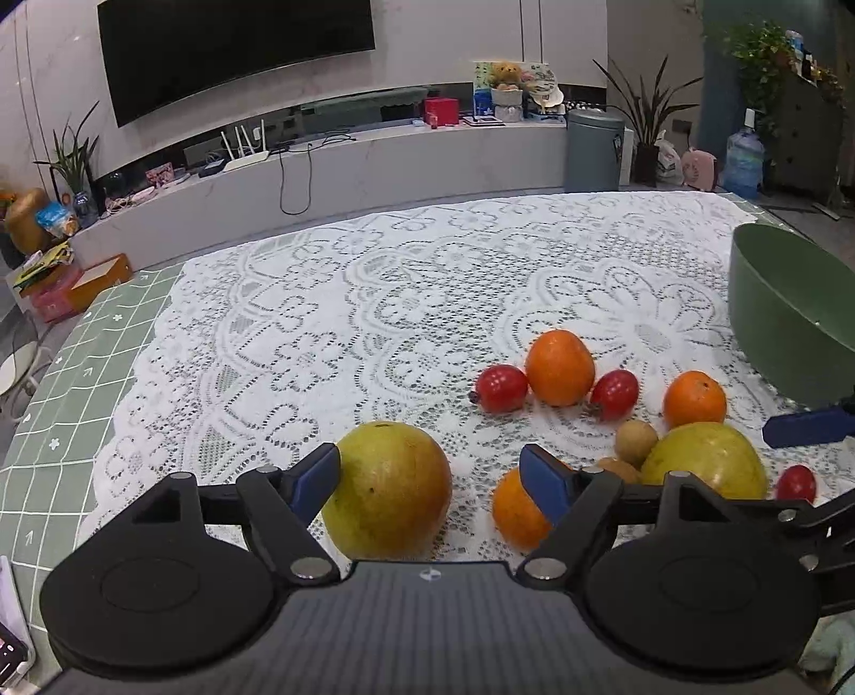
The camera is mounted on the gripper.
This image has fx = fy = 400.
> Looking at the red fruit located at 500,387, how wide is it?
The estimated width of the red fruit located at 500,387 is 3.2 cm.
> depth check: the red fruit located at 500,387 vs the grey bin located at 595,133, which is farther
Of the red fruit located at 500,387 and the grey bin located at 595,133, the one with the larger depth is the grey bin.
